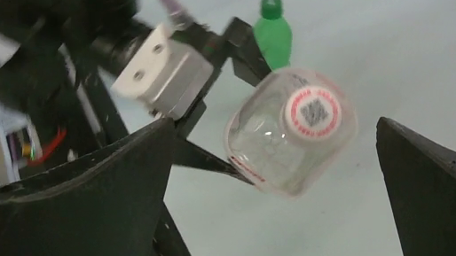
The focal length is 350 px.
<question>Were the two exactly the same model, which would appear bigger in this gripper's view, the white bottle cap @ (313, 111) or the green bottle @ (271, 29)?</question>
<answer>The white bottle cap</answer>
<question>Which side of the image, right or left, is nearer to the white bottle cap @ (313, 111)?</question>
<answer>Right</answer>
